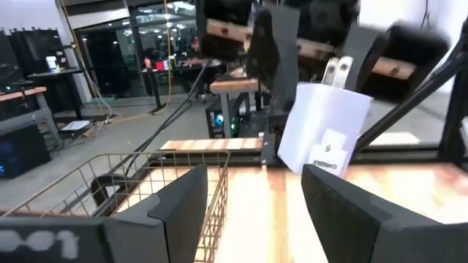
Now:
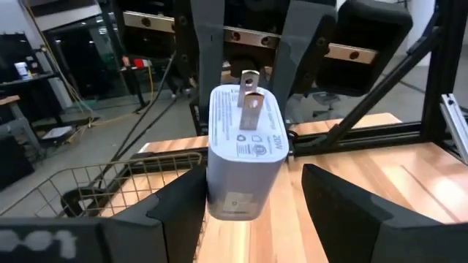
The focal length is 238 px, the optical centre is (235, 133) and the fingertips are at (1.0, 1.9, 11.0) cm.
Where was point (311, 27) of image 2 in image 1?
[368, 44]
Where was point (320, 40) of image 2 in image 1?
[372, 55]
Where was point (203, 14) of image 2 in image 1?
[280, 28]
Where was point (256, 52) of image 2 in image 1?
[309, 61]
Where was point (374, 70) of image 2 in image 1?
[412, 84]
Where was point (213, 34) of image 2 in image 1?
[288, 44]
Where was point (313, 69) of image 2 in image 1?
[363, 80]
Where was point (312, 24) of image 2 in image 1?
[368, 42]
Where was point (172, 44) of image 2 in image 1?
[239, 51]
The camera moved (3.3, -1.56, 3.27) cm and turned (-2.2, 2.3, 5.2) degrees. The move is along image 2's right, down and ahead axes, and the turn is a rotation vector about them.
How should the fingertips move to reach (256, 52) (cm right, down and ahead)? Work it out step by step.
Match in image 1: (309, 61)
Lens distortion: small
Without the rotation = (309, 61) rotated by (2.2, -2.3, -5.2) degrees = (292, 46)
Parallax in x = 292 - 256 = 36 px
Pixels from centre = 292 - 235 = 57 px
Depth = (focal length * move right - pixels from centre * move ahead) / parallax = (238 * 3.3 - 57 * 3.27) / 36 = (785.4 - 186.39) / 36 = 599.01 / 36 = 16.6 cm
Right of the camera = (x - centre x) * depth / focal length = (256 - 235) * 16.6 / 238 = 1.5 cm
Down from the camera = (y - centre y) * depth / focal length = (52 - 133) * 16.6 / 238 = -5.6 cm
From the fingertips = (right, down, depth) - fingertips = (1.5, -5.6, 16.6) - (1.0, 1.9, 11.0) = (0.5, -7.5, 5.6) cm
If I closed now, would that point be between the fingertips? no
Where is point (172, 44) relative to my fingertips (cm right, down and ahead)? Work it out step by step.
Match in image 1: (239, 51)
Lens distortion: small
Without the rotation = (239, 51) rotated by (2.2, -2.3, -5.2) degrees = (221, 41)
Parallax in x = 221 - 172 = 49 px
Pixels from centre = 221 - 235 = -14 px
Depth = (focal length * move right - pixels from centre * move ahead) / parallax = (238 * 3.3 - (-14) * 3.27) / 49 = (785.4 - (-45.78)) / 49 = 831.18 / 49 = 17.0 cm
Right of the camera = (x - centre x) * depth / focal length = (172 - 235) * 17.0 / 238 = -4.5 cm
Down from the camera = (y - centre y) * depth / focal length = (44 - 133) * 17.0 / 238 = -6.4 cm
From the fingertips = (right, down, depth) - fingertips = (-4.5, -6.4, 17.0) - (1.0, 1.9, 11.0) = (-5.5, -8.3, 6.0) cm
If I closed now, would that point be between the fingertips? no
